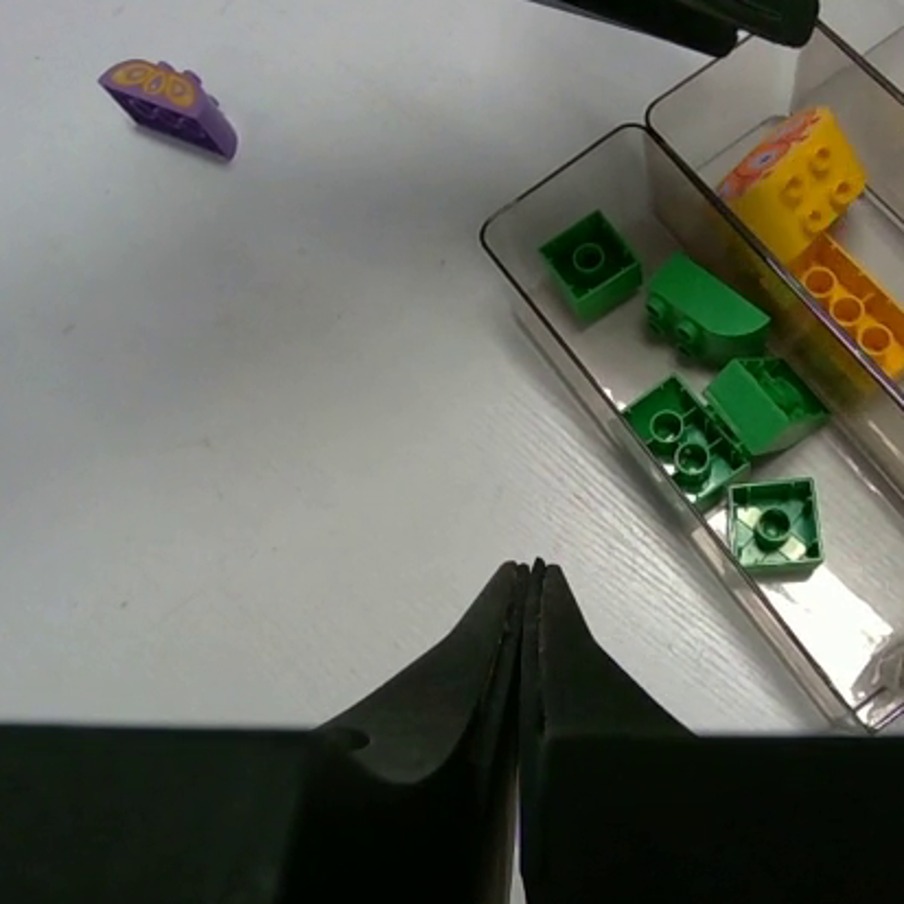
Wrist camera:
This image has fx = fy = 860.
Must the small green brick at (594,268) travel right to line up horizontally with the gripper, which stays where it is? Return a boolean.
False
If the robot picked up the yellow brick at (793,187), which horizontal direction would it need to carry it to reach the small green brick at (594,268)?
Left
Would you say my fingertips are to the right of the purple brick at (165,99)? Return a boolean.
True
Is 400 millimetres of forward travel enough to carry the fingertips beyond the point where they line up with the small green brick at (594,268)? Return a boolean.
True
